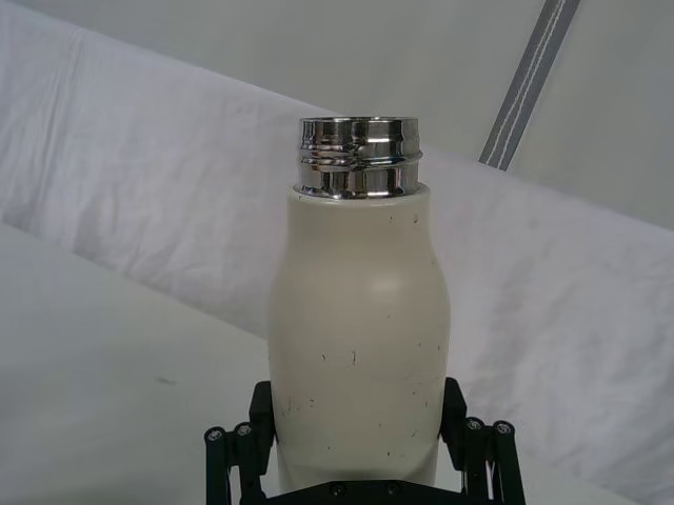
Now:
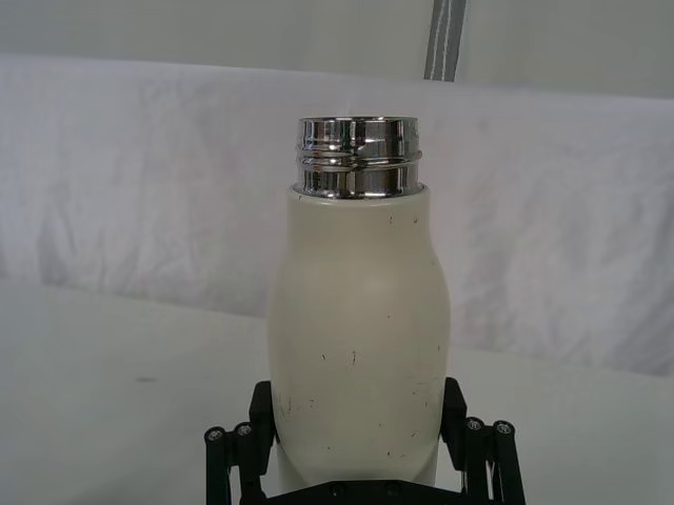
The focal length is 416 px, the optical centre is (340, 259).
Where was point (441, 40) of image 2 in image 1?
[500, 125]
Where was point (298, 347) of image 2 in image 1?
moved
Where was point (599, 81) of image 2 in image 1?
[635, 199]
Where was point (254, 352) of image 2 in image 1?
[267, 375]
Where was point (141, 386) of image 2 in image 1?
[162, 383]
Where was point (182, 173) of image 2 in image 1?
[238, 187]
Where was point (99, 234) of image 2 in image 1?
[142, 221]
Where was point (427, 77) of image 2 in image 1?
[478, 154]
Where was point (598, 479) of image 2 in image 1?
out of view
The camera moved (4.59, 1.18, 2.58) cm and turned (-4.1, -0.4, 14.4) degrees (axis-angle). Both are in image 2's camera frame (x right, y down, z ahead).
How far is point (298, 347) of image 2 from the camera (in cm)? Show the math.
In image 1: it moved, so can't triangulate
Estimated depth ≈ 12.8 cm
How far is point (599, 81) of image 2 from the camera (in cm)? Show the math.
In image 1: (635, 199)
Lens distortion: small
Corrected for the turn = (635, 199) rotated by (4.1, 0.4, -14.4) degrees = (617, 94)
Shift in x = 617 − 599 = 18 px
Pixels from centre = 617 − 340 = 277 px
Depth = (focal length × move right − pixels from centre × move ahead) / shift = (416 × 4.59 − 277 × 2.58) / 18 = (1909.44 − 714.66) / 18 = 1194.78 / 18 = 66.4 cm
